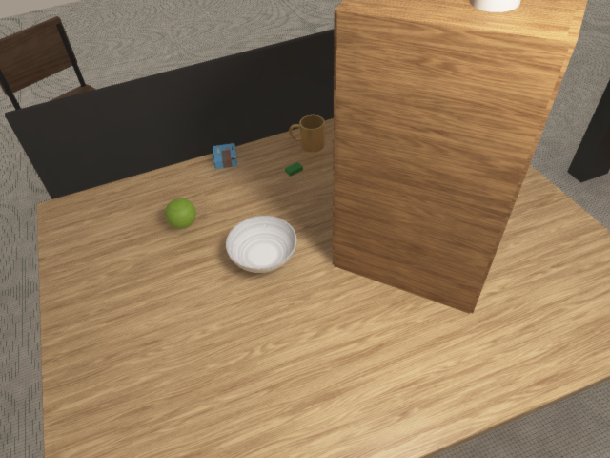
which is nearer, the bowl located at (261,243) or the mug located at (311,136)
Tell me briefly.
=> The bowl.
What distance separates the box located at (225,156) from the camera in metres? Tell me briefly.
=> 1.48 m or so.
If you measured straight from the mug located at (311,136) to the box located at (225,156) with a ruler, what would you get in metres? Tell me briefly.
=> Just about 0.27 m.
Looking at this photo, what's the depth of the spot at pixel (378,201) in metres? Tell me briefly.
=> 1.00 m or so.
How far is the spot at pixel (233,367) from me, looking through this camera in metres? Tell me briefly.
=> The depth is 1.03 m.
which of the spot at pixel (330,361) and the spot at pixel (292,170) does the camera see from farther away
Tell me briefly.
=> I think the spot at pixel (292,170).
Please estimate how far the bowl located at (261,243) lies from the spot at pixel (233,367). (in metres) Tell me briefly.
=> About 0.35 m, straight-line.
